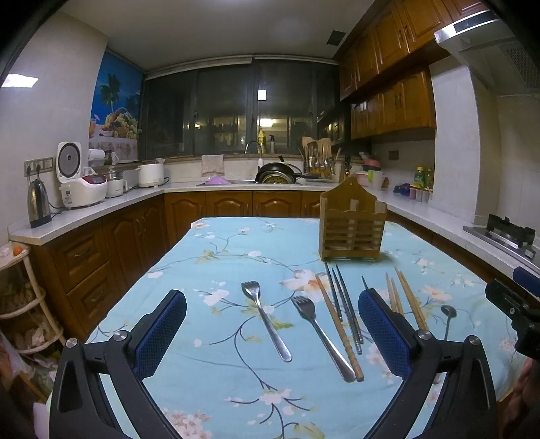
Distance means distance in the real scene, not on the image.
The distance from the spot at 412,199 to the spot at 253,290 is 128 cm.
The depth of the spot at 141,249 is 117 cm.
In the real scene, the spot at 278,60 and the spot at 414,291 are separated by 246 cm, point to point.
As for the spot at 412,199 and the spot at 169,301, the farther away is the spot at 412,199.
distance from the spot at 151,215 to the spot at 169,301 is roughly 148 cm
